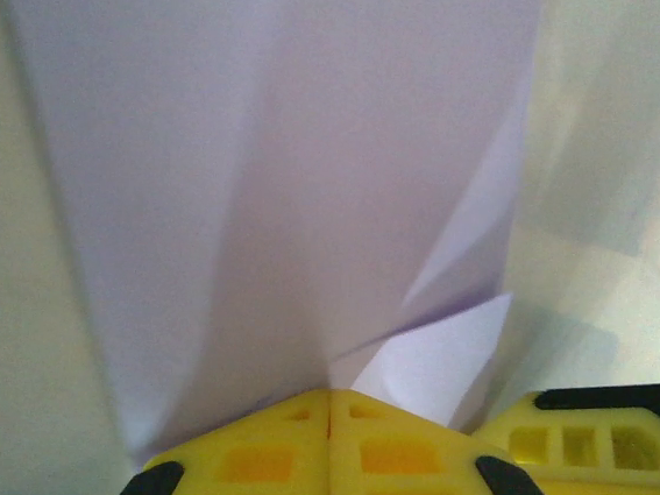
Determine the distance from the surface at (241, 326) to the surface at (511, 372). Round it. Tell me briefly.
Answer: The 3D distance between the surface at (241, 326) and the surface at (511, 372) comes to 11 centimetres.
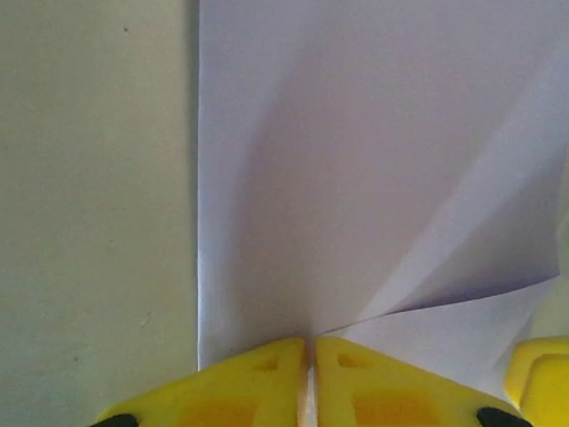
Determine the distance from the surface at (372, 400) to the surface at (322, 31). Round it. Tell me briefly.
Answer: The 3D distance between the surface at (372, 400) and the surface at (322, 31) comes to 6 centimetres.
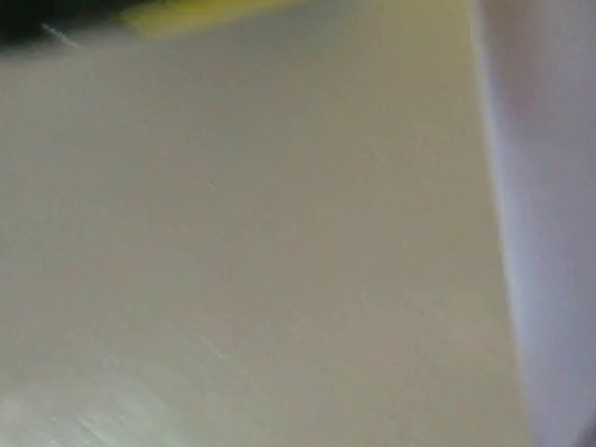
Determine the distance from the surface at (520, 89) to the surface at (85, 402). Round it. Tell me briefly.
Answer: The 3D distance between the surface at (520, 89) and the surface at (85, 402) comes to 15 centimetres.
